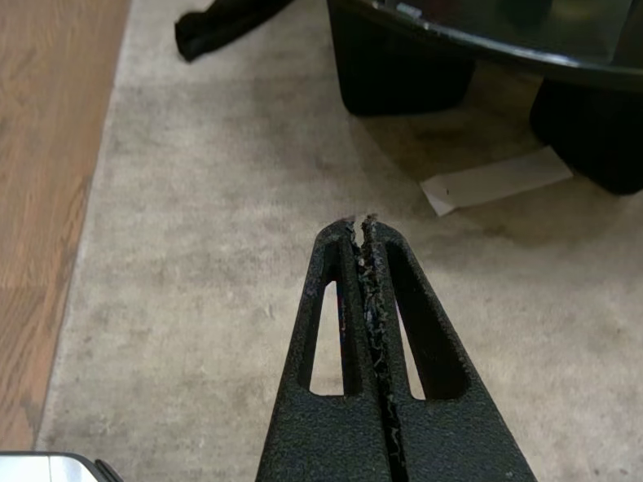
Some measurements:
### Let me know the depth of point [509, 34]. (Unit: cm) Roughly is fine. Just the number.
50

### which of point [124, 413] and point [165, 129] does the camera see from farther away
point [165, 129]

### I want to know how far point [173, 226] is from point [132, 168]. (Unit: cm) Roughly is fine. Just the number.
16

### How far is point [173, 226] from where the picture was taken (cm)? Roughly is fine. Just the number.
88

